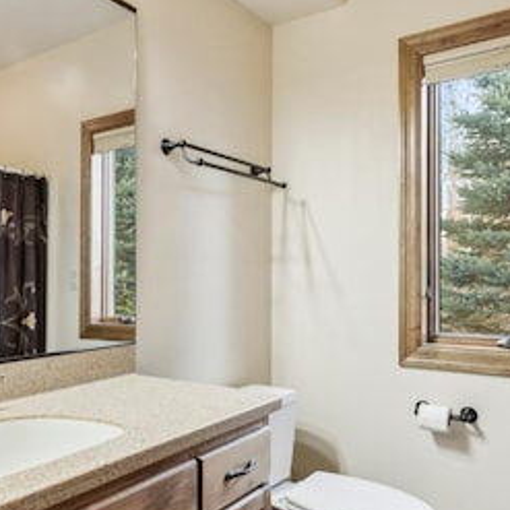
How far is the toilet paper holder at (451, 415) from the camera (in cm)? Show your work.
Edges: (413, 408), (478, 417)
Physical size ≈ 23.7 cm
Apparent size = √((478 − 413)² + (417 − 408)²) = 66 px
Focal length ≈ 560 px
Depth = focal length × physical size / apparent size = 560 × 23.7 / 66 = 201.1 cm
